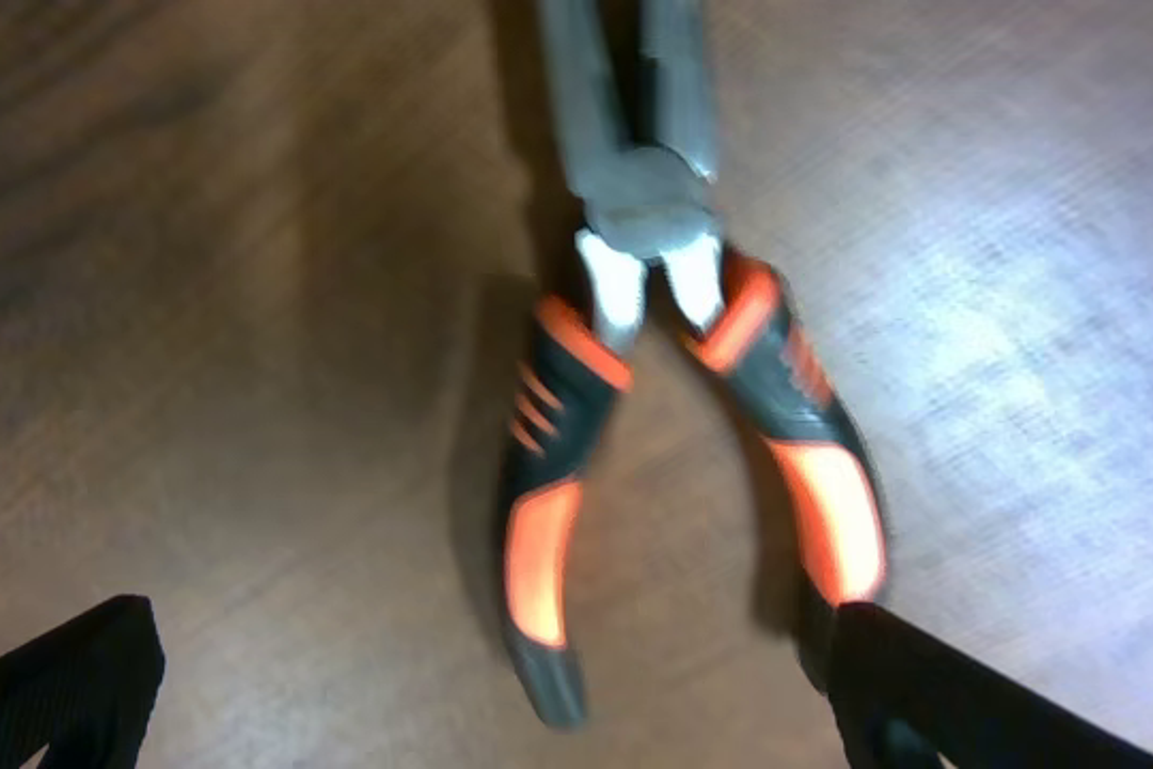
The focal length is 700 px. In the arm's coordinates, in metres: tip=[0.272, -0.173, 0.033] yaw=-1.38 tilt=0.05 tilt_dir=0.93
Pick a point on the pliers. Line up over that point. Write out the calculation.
Pliers: at (641, 182)
Spot straight below the gripper: (497, 499)
Gap right in the image ≈ 0.022 m
Gap up in the image ≈ 0.057 m
Image right, in the arm's axes = (cos(yaw), sin(yaw)) = (cos(-1.38), sin(-1.38)) = (0.190, -0.982)
Image up, in the arm's axes = (-sin(yaw), cos(yaw)) = (0.982, 0.190)
Move = gap right · image right + gap up · image up = 0.022 · (0.190, -0.982) + 0.057 · (0.982, 0.190) = (0.060, -0.011) m
Goal = tip + move = (0.272, -0.173) + (0.060, -0.011) = (0.332, -0.184) m
Length of the move = √(0.060² + (-0.011)²) = 0.061 m
Lined up before moving (within 0.02 m)? 0.061 ≥ 0.02, so no
